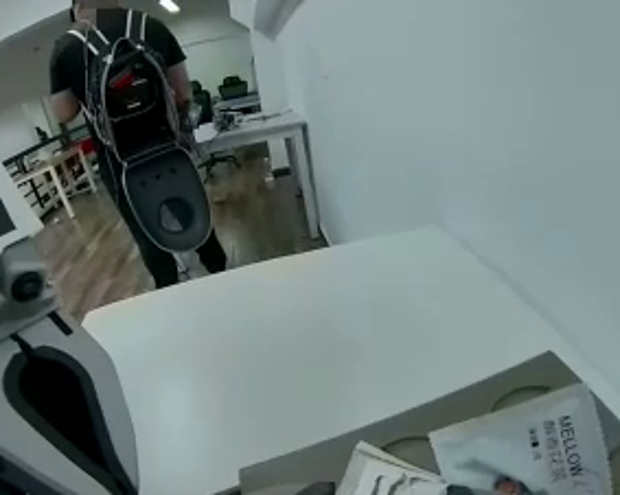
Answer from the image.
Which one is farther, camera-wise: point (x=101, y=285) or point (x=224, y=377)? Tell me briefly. Looks like point (x=101, y=285).
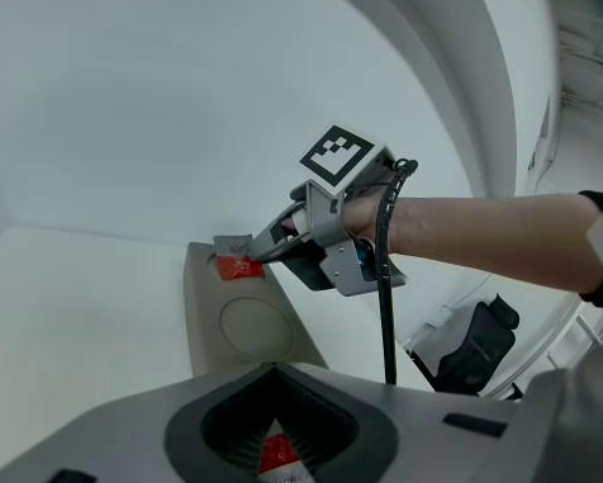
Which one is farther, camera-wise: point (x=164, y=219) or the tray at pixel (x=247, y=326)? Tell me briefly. Looks like point (x=164, y=219).
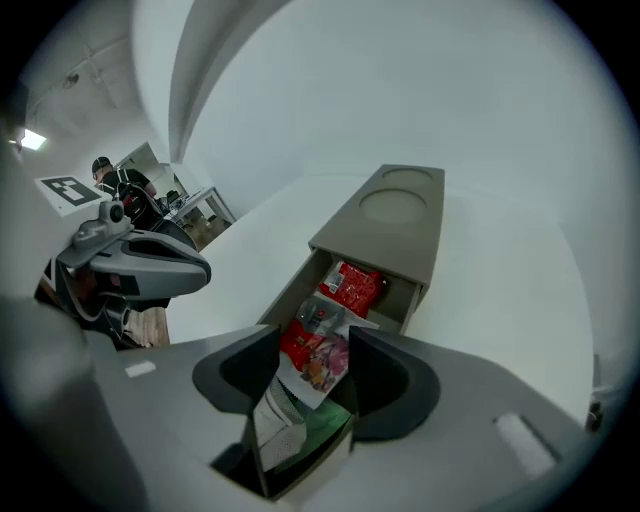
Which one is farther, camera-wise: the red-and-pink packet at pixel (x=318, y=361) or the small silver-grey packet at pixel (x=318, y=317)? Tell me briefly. Looks like the small silver-grey packet.
